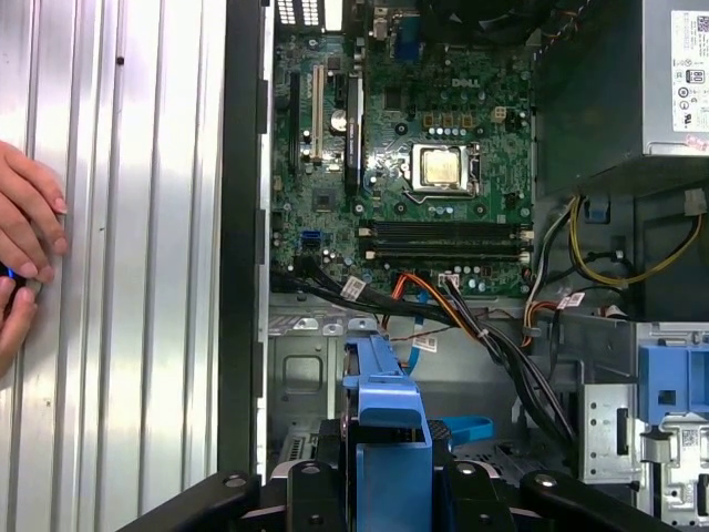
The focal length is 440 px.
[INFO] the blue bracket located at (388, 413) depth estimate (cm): 12.4
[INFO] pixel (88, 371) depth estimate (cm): 41.8
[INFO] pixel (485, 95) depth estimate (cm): 42.1
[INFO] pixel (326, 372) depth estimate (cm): 42.2
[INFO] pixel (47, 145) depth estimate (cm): 42.3
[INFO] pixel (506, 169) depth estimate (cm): 42.1
